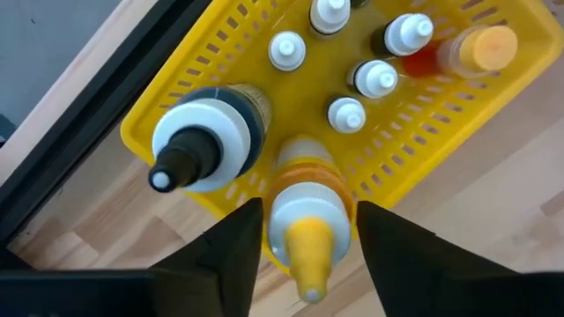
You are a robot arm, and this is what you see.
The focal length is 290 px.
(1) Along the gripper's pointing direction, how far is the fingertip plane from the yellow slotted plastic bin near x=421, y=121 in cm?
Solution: 4.2 cm
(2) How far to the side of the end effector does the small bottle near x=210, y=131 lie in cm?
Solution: left by 3.1 cm
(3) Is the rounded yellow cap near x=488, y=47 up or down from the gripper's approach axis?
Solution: up
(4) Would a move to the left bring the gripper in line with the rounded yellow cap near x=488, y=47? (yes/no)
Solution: no
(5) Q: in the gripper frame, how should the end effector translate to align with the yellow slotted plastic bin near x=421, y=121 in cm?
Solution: right by 5.7 cm, then up by 2.6 cm
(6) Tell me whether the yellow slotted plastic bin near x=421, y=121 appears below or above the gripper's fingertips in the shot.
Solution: above
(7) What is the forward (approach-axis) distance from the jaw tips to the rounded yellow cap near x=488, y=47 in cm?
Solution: 1.3 cm
